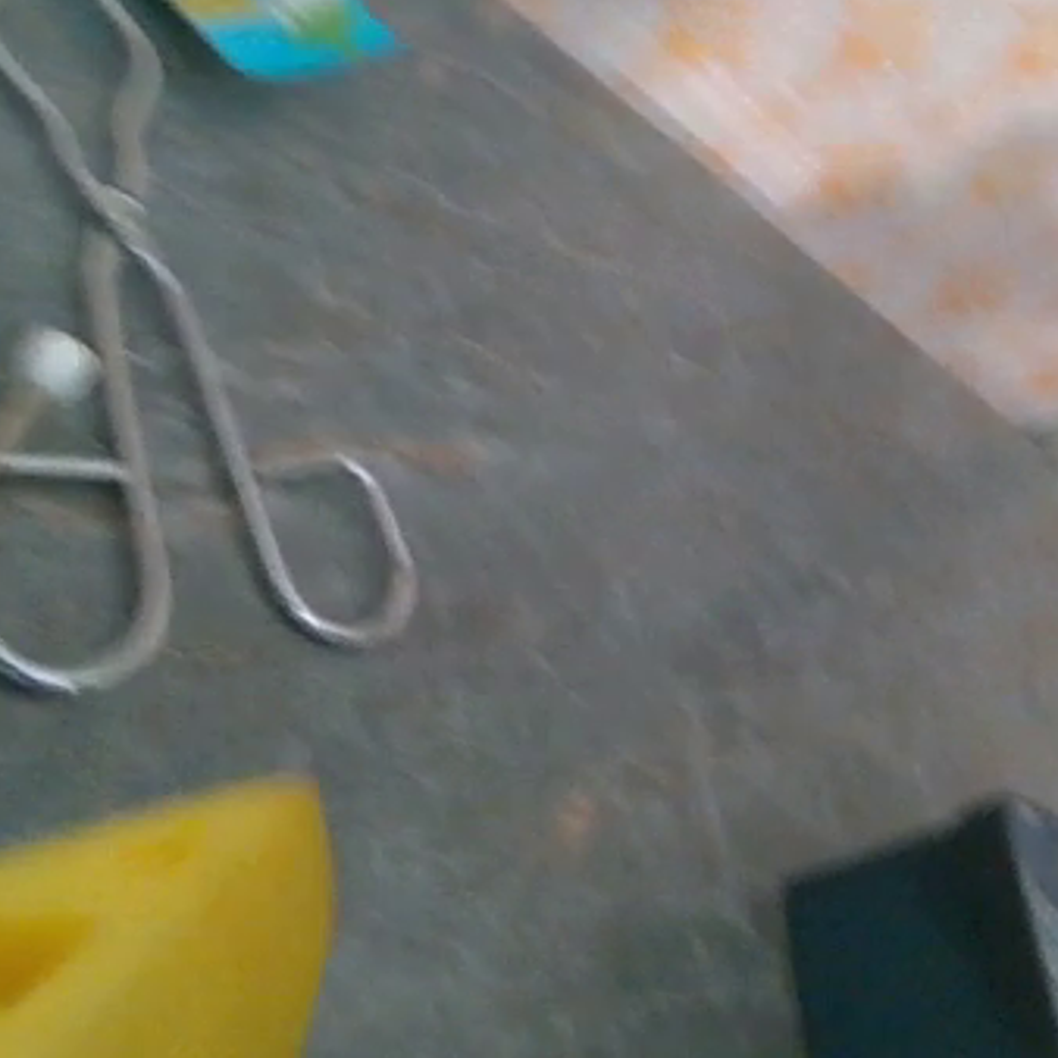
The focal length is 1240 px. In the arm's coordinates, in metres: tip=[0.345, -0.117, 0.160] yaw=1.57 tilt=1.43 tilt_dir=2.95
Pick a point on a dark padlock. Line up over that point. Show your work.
Dark padlock: at (971, 990)
Where the gripper would land: left of the picture
Error right in the picture ≈ 0.222 m
Error up in the picture ≈ 0.097 m
Picture right, in the arm's axes = (cos(yaw), sin(yaw)) = (cos(1.57), sin(1.57)) = (0.001, 1.000)
Picture up, in the arm's axes = (-sin(yaw), cos(yaw)) = (-1.000, 0.001)
Move = error right × picture right + error up × picture up = 0.222 × (0.001, 1.000) + 0.097 × (-1.000, 0.001) = (-0.097, 0.222) m
New position = tip + move = (0.345, -0.117) + (-0.097, 0.222) = (0.248, 0.105) m
Length of the move = √((-0.097)² + 0.222²) = 0.242 m
Lined up before the move (within 0.02 m)? 0.242 ≥ 0.02, so no
